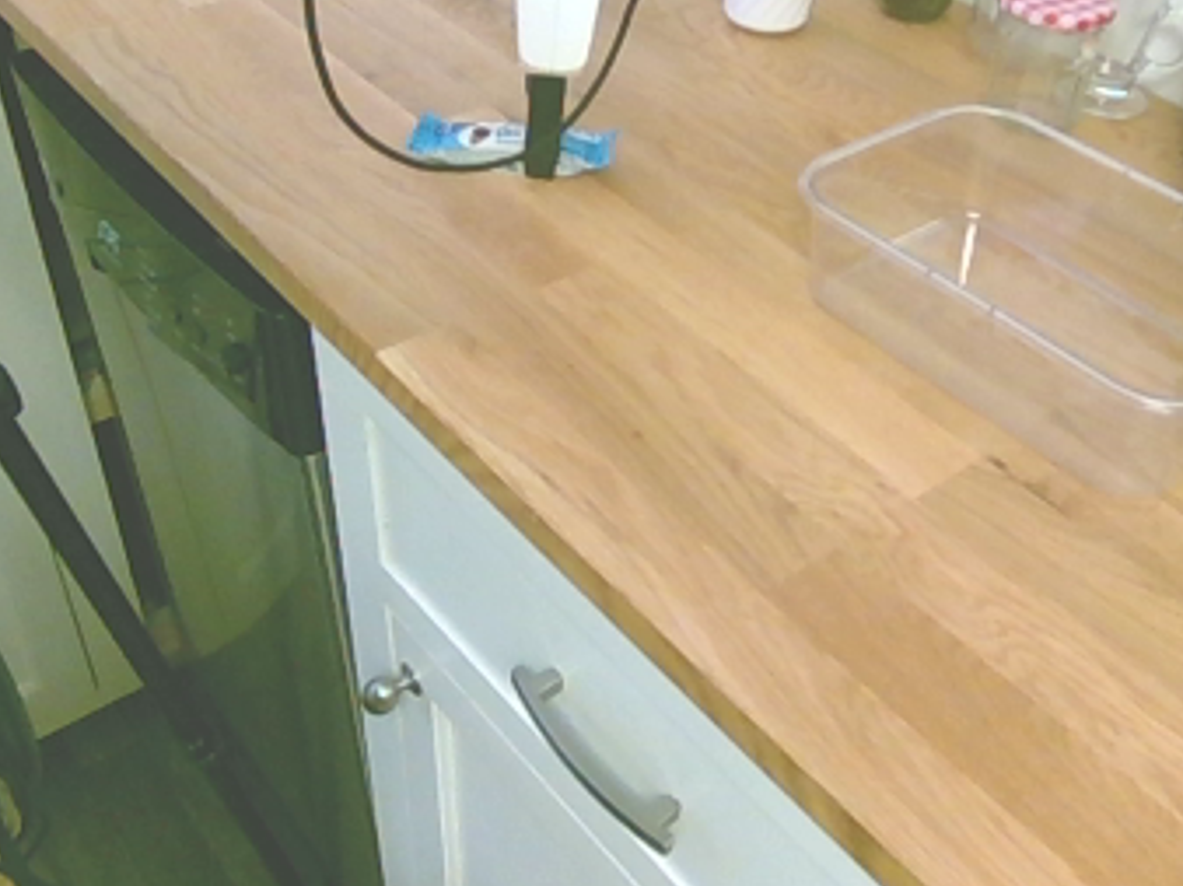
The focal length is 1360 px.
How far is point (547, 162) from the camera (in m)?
0.847
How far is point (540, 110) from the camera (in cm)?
81.5
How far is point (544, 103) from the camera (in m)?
0.812
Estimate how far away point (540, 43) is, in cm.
74.1
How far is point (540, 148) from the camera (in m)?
0.838
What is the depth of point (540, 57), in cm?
74.6
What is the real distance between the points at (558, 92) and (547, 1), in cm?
8.5
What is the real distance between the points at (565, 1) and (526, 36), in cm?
2.9
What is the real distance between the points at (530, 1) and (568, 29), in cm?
2.5
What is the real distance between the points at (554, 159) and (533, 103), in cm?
4.5
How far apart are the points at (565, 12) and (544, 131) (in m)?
0.109
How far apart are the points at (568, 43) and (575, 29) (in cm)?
0.9
